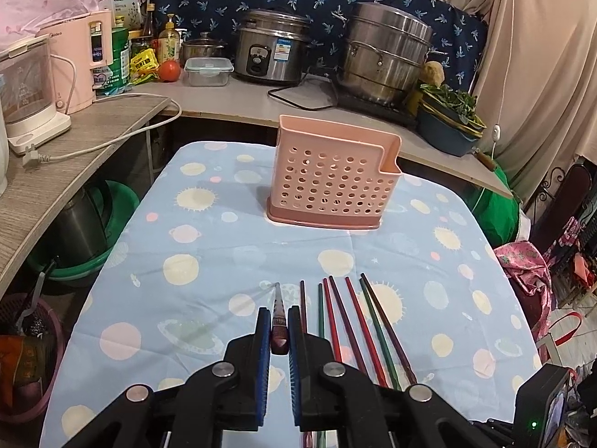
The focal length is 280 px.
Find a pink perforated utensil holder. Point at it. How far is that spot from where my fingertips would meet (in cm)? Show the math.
Where the fingertips would meet: at (278, 314), depth ≈ 13.1 cm
Pink perforated utensil holder: at (333, 179), depth ≈ 37.0 cm
Forward = object depth - fingertip depth = 37.0 - 13.1 = 23.9 cm
Right of the fingertips ≈ 7.4 cm
Down from the fingertips ≈ -12.0 cm
Straight-line distance = sqrt(forward^2 + right^2 + down^2) = sqrt(23.9^2 + 7.4^2 + (-12.0)^2) = 27.7 cm
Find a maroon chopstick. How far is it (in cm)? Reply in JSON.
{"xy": [279, 325], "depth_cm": 12.3}
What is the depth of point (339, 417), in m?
0.06
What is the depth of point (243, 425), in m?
0.07
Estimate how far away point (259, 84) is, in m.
0.83
